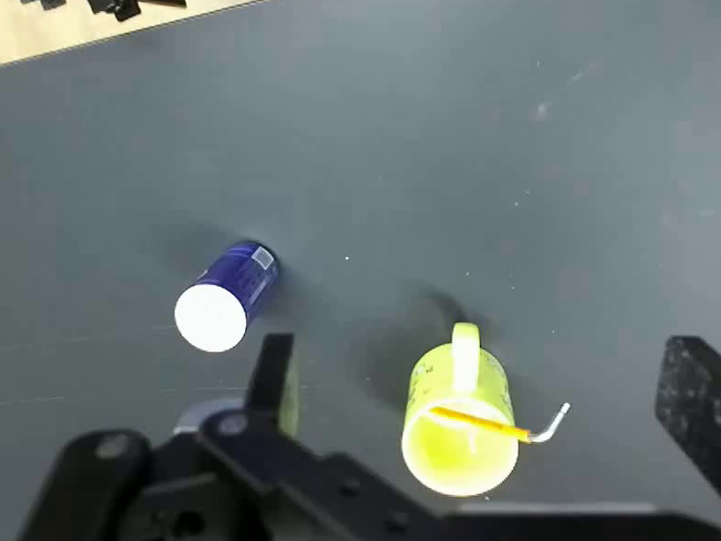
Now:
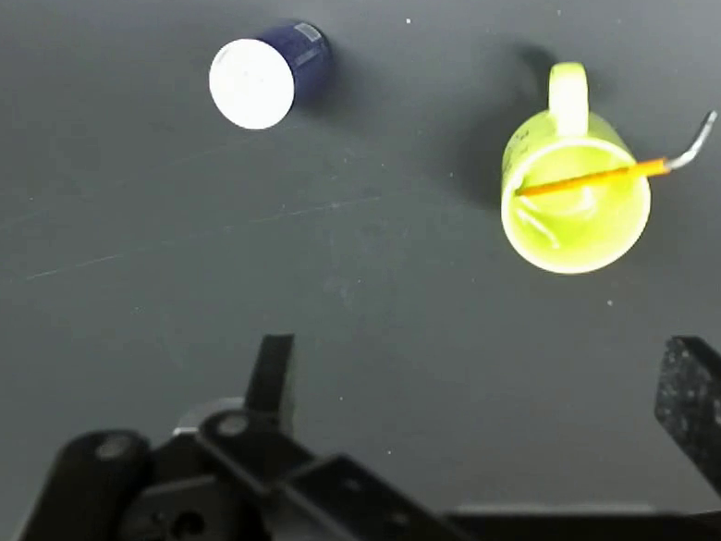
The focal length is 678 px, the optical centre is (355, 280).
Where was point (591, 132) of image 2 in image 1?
[478, 389]
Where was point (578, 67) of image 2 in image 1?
[473, 328]
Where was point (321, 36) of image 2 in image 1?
[273, 260]
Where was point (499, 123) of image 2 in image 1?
[411, 346]
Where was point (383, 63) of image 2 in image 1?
[322, 286]
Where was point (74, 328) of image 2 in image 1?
[7, 455]
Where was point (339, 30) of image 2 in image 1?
[290, 256]
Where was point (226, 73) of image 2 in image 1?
[190, 307]
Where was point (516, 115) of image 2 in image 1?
[424, 338]
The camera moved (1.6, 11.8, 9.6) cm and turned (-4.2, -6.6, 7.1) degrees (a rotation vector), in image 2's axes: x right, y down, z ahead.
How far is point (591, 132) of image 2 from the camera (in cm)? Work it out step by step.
Match in image 1: (478, 389)
Lens distortion: small
Corrected for the turn = (478, 389) rotated by (4.2, 6.6, -7.1) degrees = (569, 320)
Parallax in y = 320 - 132 = 188 px
Pixels from centre = 320 - 280 = 40 px
Depth = (focal length * move down - pixels from centre * move ahead) / parallax = (678 * 11.8 - 40 * 9.6) / 188 = (8000.4 - 384) / 188 = 7616.4 / 188 = 40.5 cm
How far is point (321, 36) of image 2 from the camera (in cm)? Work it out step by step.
Match in image 1: (273, 260)
Lens distortion: small
Corrected for the turn = (273, 260) rotated by (4.2, 6.6, -7.1) degrees = (346, 216)
Parallax in y = 216 - 36 = 180 px
Pixels from centre = 216 - 280 = -64 px
Depth = (focal length * move down - pixels from centre * move ahead) / parallax = (678 * 11.8 - (-64) * 9.6) / 180 = (8000.4 - (-614.4)) / 180 = 8614.8 / 180 = 47.9 cm
